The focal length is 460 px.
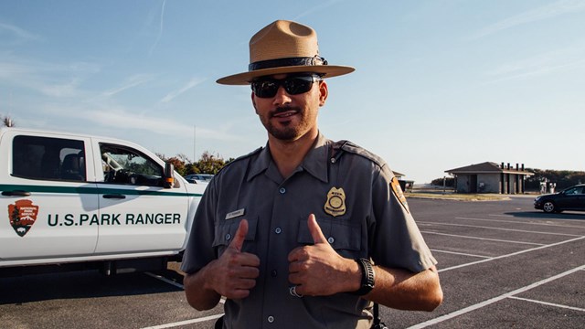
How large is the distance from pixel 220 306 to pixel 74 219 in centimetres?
211

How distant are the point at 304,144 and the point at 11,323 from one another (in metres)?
4.68

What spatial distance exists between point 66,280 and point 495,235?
37.8 ft

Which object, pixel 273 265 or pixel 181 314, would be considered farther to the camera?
pixel 181 314

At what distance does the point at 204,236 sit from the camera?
82.3 inches

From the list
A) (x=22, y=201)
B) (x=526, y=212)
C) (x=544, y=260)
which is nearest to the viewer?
(x=22, y=201)

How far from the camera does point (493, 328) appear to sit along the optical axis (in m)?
5.04

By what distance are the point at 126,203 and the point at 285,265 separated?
16.1ft

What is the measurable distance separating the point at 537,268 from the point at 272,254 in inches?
330

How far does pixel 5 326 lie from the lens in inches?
192

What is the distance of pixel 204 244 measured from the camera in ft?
6.82

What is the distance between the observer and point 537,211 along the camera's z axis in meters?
24.7

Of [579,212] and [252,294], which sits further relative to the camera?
[579,212]

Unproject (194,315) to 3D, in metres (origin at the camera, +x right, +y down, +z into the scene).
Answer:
(-1.15, 1.78, 5.44)

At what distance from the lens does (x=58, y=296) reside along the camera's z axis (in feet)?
20.2

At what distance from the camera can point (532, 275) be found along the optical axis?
793 cm

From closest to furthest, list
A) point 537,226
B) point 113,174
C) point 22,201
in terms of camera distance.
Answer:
1. point 22,201
2. point 113,174
3. point 537,226

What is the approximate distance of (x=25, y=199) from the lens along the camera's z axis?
5.38m

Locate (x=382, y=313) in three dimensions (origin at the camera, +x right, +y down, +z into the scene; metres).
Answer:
(1.08, 1.78, 5.55)

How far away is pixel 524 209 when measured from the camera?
25.7 meters

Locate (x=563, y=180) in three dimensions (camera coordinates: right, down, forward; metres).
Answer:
(39.20, 2.31, 67.00)

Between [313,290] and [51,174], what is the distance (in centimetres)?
519

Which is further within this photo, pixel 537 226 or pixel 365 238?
pixel 537 226
